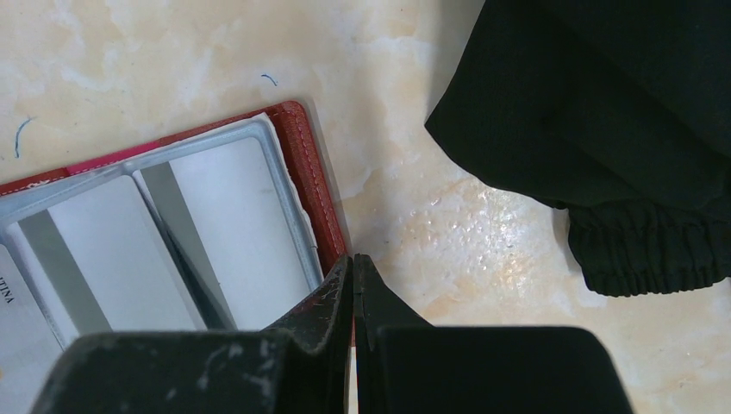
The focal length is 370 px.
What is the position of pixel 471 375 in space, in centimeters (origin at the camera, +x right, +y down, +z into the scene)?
(0.9, 1.4, 3.1)

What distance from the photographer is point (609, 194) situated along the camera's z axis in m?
0.111

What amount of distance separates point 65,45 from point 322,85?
101 millimetres

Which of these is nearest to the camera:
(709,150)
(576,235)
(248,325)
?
(709,150)

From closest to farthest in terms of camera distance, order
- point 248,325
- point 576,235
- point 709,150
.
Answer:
point 709,150 → point 576,235 → point 248,325

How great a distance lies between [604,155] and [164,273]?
0.541 feet

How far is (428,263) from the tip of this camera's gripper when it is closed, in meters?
0.030

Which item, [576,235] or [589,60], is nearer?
[589,60]

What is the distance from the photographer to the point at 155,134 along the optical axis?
14.8 cm

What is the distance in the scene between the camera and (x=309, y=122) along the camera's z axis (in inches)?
5.58

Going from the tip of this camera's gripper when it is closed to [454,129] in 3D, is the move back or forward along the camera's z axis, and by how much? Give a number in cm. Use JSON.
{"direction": "back", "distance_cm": 2.0}

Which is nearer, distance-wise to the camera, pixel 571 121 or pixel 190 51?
pixel 571 121

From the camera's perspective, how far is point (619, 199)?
11.2 centimetres

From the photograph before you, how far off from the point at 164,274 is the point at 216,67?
0.087 m

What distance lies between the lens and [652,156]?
94 millimetres

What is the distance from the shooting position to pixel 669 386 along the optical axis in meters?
0.159

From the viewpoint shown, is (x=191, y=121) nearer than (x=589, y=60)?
No

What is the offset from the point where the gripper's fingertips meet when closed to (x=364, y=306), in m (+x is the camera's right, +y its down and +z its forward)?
(0.004, 0.003, -0.057)

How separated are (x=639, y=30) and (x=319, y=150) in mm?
103

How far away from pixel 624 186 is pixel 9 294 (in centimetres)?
24.0

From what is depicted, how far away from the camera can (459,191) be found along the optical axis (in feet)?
0.473

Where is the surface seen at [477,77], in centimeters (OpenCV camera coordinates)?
(3.4, -4.0, 11.2)

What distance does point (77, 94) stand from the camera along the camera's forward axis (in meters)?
0.146

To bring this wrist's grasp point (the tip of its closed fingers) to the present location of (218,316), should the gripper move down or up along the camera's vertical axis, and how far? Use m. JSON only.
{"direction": "down", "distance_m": 0.025}

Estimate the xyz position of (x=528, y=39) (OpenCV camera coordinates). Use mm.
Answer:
(42, -43, 94)

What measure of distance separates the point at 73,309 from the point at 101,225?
43mm

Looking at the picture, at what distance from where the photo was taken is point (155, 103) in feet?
0.473
